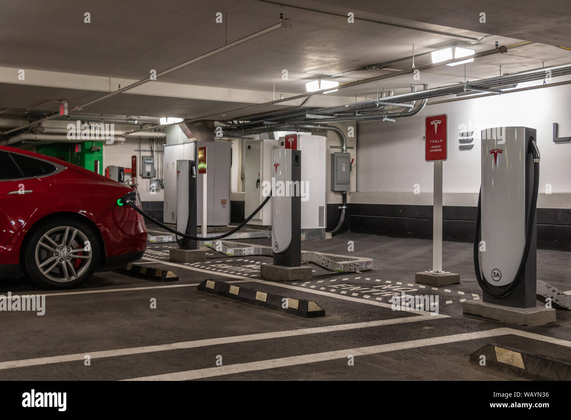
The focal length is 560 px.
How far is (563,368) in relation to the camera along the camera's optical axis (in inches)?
121

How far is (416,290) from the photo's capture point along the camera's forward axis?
658cm

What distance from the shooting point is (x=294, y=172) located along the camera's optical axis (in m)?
7.18

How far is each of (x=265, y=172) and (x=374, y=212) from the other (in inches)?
132

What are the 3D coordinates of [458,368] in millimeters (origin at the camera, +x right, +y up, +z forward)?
(1070, -981, 3434)

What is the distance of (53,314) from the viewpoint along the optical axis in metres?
4.89

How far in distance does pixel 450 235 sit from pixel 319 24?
7205mm

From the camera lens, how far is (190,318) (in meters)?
4.86

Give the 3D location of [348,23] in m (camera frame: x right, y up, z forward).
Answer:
(0.96, 2.81, 8.37)

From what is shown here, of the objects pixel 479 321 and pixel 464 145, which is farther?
pixel 464 145

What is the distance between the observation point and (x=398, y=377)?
324 cm

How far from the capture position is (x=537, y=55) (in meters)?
10.2

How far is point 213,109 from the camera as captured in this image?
15.2m

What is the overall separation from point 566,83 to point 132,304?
9902 millimetres

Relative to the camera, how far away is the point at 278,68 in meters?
11.5

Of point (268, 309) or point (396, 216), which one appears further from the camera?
point (396, 216)

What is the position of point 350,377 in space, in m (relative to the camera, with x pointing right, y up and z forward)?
(0.38, -0.97, 3.23)

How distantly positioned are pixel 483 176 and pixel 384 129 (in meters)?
10.9

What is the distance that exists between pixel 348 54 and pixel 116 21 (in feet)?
13.8

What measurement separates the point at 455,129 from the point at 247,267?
7.73 metres

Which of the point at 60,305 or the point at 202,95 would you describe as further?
the point at 202,95
